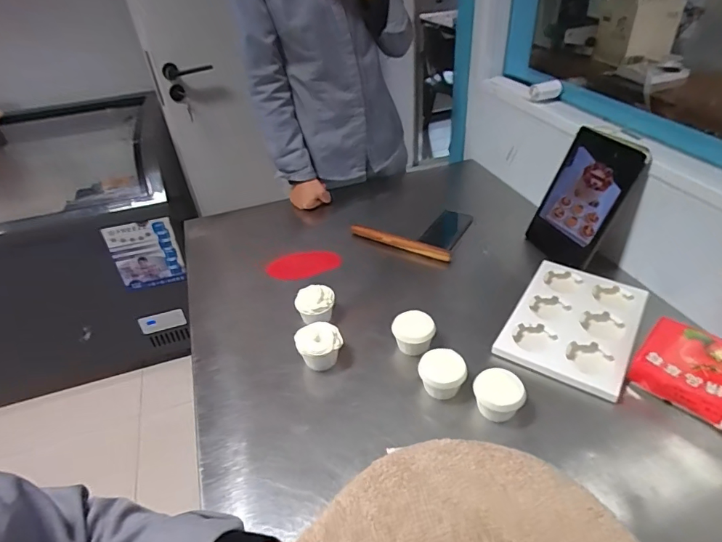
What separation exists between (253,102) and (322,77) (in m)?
0.164

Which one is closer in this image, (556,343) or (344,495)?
(344,495)

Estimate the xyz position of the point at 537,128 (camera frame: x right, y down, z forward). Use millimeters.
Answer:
(402, -326, 1038)

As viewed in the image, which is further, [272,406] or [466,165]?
[466,165]

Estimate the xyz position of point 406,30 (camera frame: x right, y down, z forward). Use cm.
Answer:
(9.8, -51.7, 97.9)

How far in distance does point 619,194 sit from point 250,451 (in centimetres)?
71.1

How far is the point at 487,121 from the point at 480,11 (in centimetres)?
25.1

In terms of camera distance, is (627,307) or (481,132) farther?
(481,132)

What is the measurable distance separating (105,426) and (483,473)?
1541 millimetres

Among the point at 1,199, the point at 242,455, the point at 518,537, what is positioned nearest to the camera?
the point at 518,537

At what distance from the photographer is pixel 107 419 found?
1577 mm

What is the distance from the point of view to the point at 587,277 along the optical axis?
81.5cm

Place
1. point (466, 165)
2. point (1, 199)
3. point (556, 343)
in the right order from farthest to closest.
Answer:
point (1, 199)
point (466, 165)
point (556, 343)

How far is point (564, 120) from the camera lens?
3.281ft

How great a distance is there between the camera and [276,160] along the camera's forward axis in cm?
105.8

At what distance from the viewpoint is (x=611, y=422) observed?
63.7 cm

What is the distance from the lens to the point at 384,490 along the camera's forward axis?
16.91 inches

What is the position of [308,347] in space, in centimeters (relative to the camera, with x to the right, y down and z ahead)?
(-7.9, 11.5, 68.2)

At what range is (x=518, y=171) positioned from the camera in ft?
3.740

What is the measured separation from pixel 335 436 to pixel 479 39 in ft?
3.136

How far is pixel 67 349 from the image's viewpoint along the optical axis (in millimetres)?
1624

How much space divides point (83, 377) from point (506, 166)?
5.466 ft

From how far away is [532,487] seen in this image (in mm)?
423
